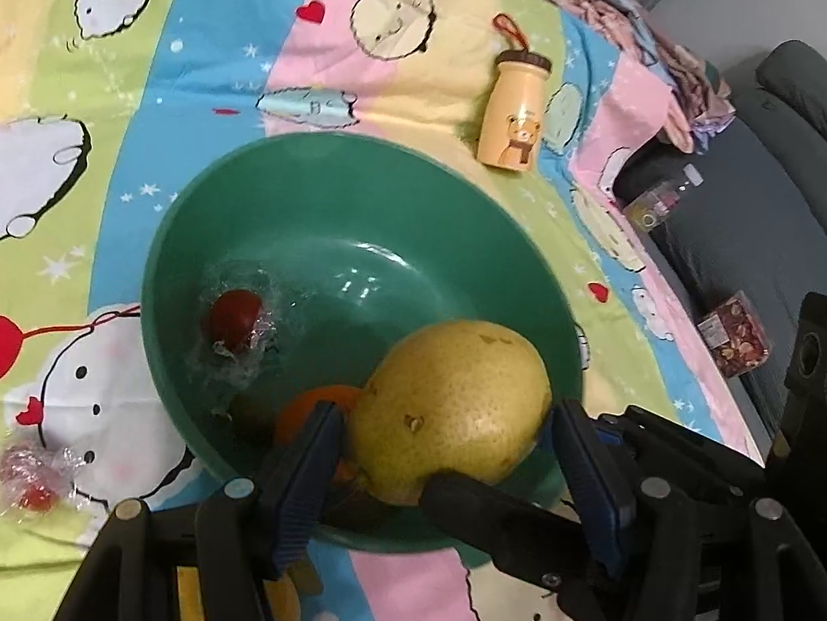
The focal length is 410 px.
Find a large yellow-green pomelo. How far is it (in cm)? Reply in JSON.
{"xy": [454, 395], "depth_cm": 10.3}
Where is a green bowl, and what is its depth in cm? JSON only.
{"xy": [334, 148], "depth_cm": 21.0}
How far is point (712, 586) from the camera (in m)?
0.06
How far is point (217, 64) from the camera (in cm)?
27.8
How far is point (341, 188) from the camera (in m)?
0.23
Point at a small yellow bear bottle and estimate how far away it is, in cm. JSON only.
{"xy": [513, 122], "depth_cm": 40.6}
